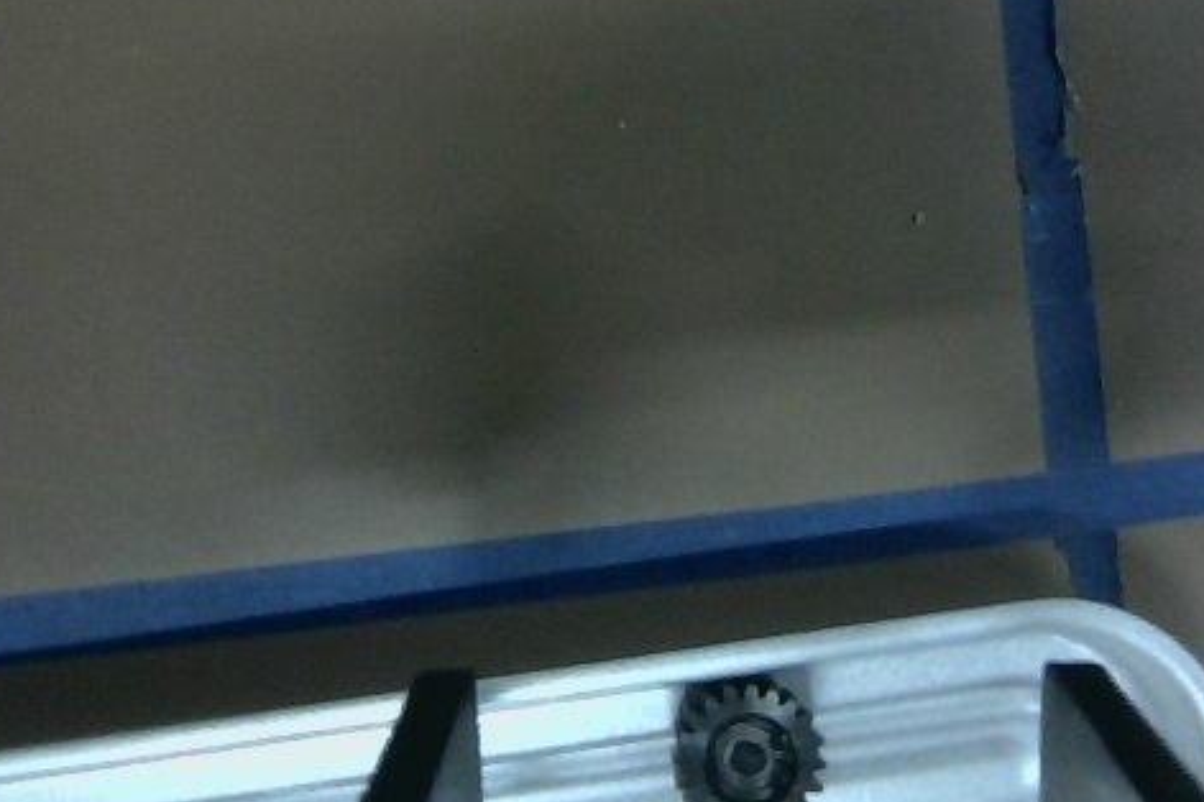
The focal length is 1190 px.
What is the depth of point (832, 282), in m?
0.180
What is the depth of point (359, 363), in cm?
17.5
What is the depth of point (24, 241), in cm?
17.3
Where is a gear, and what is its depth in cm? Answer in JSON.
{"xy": [750, 744], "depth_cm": 16.7}
